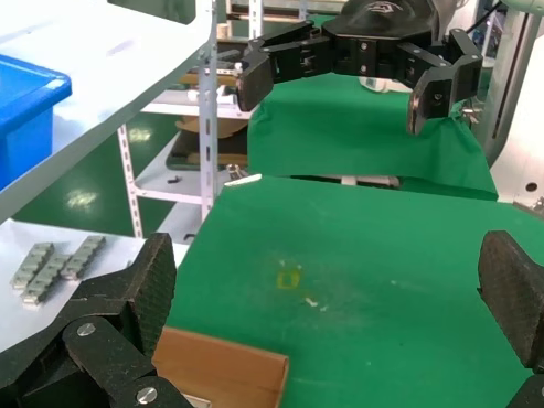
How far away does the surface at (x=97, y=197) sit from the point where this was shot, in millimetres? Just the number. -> 2357
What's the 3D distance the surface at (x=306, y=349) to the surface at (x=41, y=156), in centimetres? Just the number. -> 36.5
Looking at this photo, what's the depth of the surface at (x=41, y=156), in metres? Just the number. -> 0.395
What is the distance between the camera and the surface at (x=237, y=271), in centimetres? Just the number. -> 69.9
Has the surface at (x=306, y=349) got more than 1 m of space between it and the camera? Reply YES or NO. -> NO
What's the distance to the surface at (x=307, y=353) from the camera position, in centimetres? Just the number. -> 57.6
